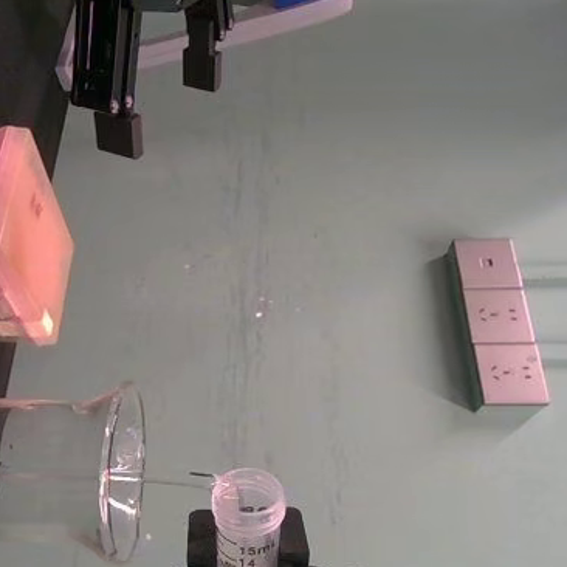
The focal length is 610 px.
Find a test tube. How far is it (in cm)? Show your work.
Position in the image: (247, 536)
Opposite edges: (217, 559), (278, 559)
Apparent size = 278 - 217 = 61 px
Real size ~ 1.4 cm
Distance from the camera = focal length * real size / apparent size = 610 * 1.4 / 61 = 14.0 cm
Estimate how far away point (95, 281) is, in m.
0.901
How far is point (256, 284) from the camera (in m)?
0.890
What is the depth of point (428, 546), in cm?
72.3
